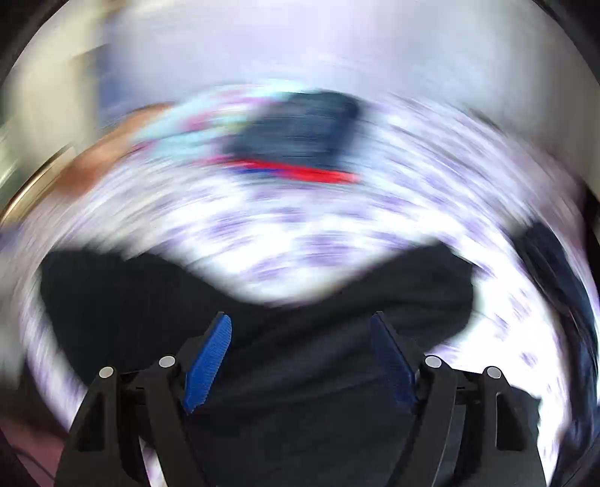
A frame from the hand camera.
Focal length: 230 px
i need the depth for pixel 233,202
(A) 0.19 m
(B) 0.32 m
(C) 0.88 m
(D) 0.53 m
B

What's the as-the-crow-flies distance from the black pants at 263,337 to pixel 112,216?
(A) 0.34 m
(B) 0.22 m
(C) 0.15 m
A

Who's farther from the camera here, pixel 179,280 or the black pants at 263,337?
(A) pixel 179,280
(B) the black pants at 263,337
A

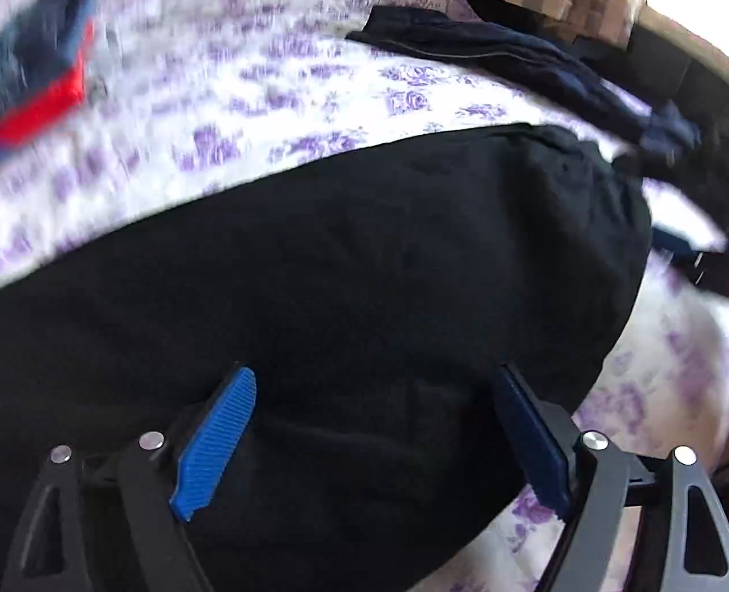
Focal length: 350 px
i need the depth for the floral bedcover at 287,92
(A) 0.18 m
(B) 0.26 m
(C) 0.13 m
(D) 0.09 m
B

What's the as-the-crow-flies distance from the floral bedcover at 287,92 to pixel 109,293?
(A) 0.23 m
(B) 0.11 m
(C) 0.06 m
(D) 0.03 m
A

Who's farther from the camera here, pixel 407,48 or pixel 634,294?
(A) pixel 634,294
(B) pixel 407,48
B

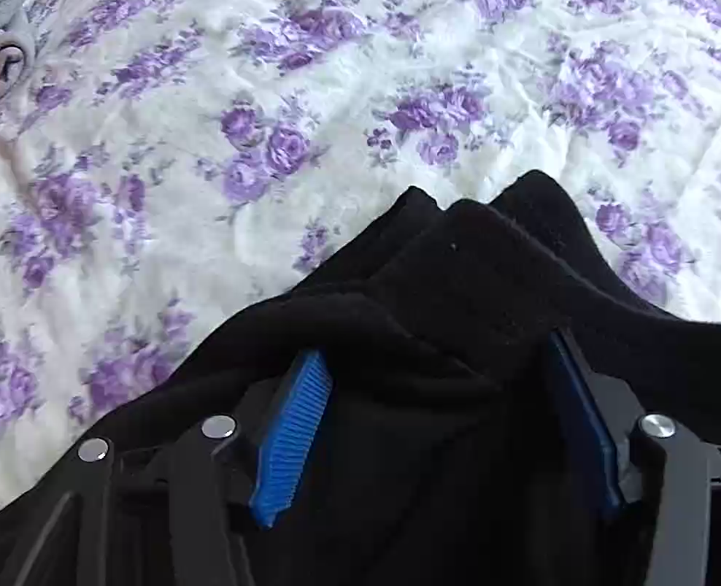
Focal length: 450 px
i need the depth for pixel 570,65
(A) 0.39 m
(B) 0.18 m
B

What's the as-the-crow-flies distance from pixel 409,584 to the floral quilt at 444,41?
(A) 0.15 m
(B) 0.23 m
B

Who's farther from the camera here, pixel 409,584 or the floral quilt at 444,41?
(A) the floral quilt at 444,41
(B) pixel 409,584
A

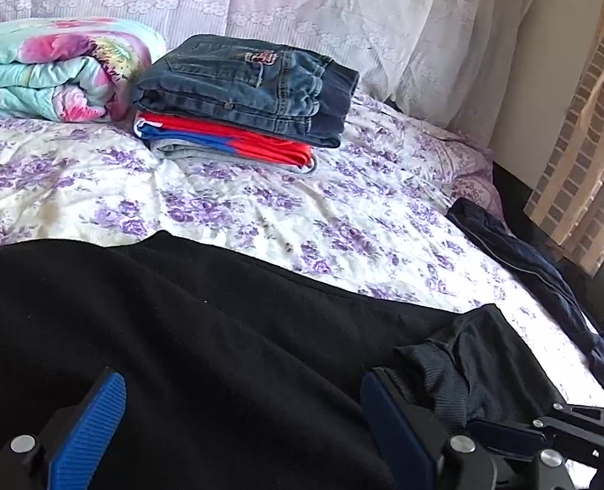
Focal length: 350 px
i need the depth for pixel 173,43
(A) 0.44 m
(B) 0.67 m
B

What's the as-the-crow-flies distance from the folded floral blanket at 22,72 to the bed at 33,184?
(A) 0.41 m
(B) 0.23 m
B

Who's farther from the camera here, the black knit pants at 145,364 or the folded floral blanket at 22,72?
(A) the folded floral blanket
(B) the black knit pants
A

